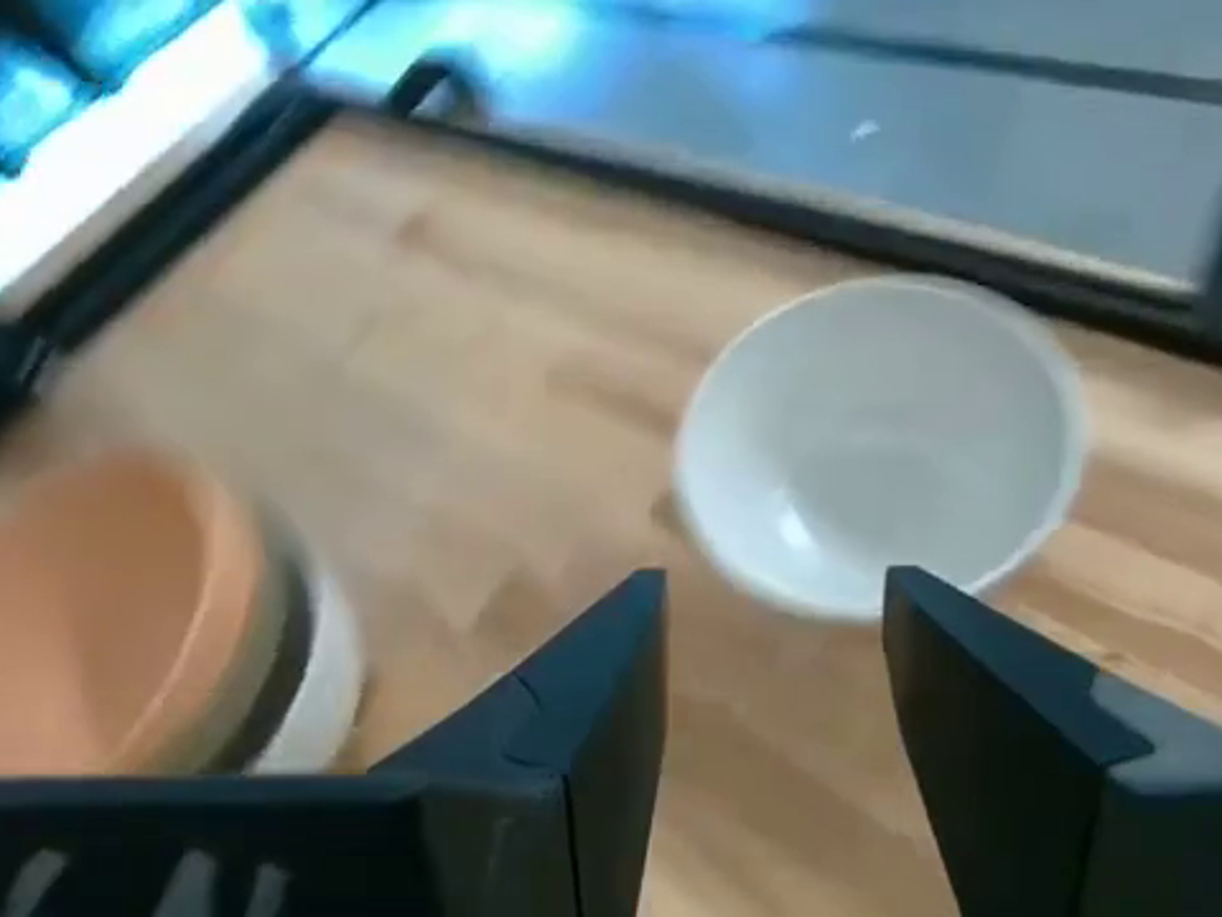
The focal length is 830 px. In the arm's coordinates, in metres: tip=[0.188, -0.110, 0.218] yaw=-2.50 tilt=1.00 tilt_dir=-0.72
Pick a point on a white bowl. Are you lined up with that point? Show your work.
White bowl: pixel (882, 434)
Spot straight below the gripper: (938, 876)
Error right in the image: about 0.003 m
Error up in the image: about 0.186 m
Image right, in the arm's axes = (cos(yaw), sin(yaw)) = (cos(-2.50), sin(-2.50)) = (-0.801, -0.598)
Image up, in the arm's axes = (-sin(yaw), cos(yaw)) = (0.598, -0.801)
Move = error right * image right + error up * image up = 0.003 * (-0.801, -0.598) + 0.186 * (0.598, -0.801) = (0.109, -0.151) m
Target = tip + move = (0.188, -0.110) + (0.109, -0.151) = (0.297, -0.261) m
Length of the move = sqrt(0.109^2 + (-0.151)^2) = 0.186 m
Lined up (within 0.02 m)? 0.186 >= 0.02, so no
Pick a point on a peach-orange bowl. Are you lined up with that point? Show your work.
Peach-orange bowl: pixel (77, 663)
Spot straight below the gripper: (938, 876)
Error right in the image: about -0.304 m
Error up in the image: about 0.067 m
Image right, in the arm's axes = (cos(yaw), sin(yaw)) = (cos(-2.50), sin(-2.50)) = (-0.801, -0.598)
Image up, in the arm's axes = (-sin(yaw), cos(yaw)) = (0.598, -0.801)
Move = error right * image right + error up * image up = -0.304 * (-0.801, -0.598) + 0.067 * (0.598, -0.801) = (0.284, 0.128) m
Target = tip + move = (0.188, -0.110) + (0.284, 0.128) = (0.472, 0.018) m
Length of the move = sqrt(0.284^2 + 0.128^2) = 0.312 m
Lined up (within 0.02 m)? 0.312 >= 0.02, so no
